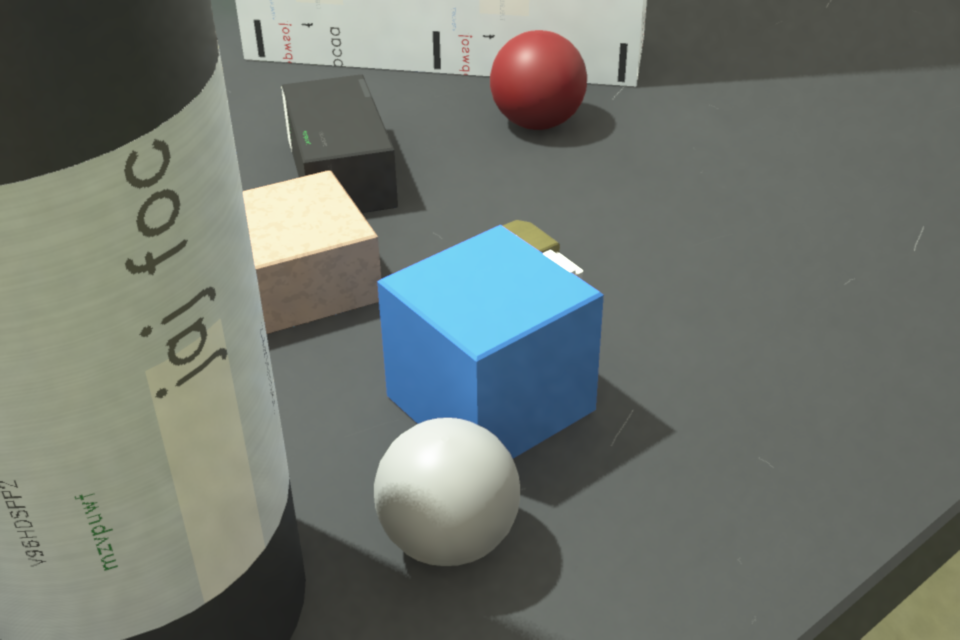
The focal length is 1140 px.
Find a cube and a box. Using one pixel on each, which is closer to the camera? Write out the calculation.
Cube: pixel (492, 339), depth ≈ 31.8 cm
Box: pixel (342, 138), depth ≈ 44.8 cm
Compare the depths: 31.8 < 44.8
Answer: cube
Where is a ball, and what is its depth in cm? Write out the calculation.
Position in the image: (538, 79)
Edge pixels: (504, 114), (573, 45)
Size in the image = sqrt((573 - 504)^2 + (114 - 45)^2) = 98 px
Actual size ≈ 4.1 cm
Depth = focal length * actual size / size in the image = 1140 * 4.1 / 98 = 47.7 cm
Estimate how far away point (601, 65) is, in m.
0.535
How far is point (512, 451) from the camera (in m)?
0.344
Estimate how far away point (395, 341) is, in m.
0.348
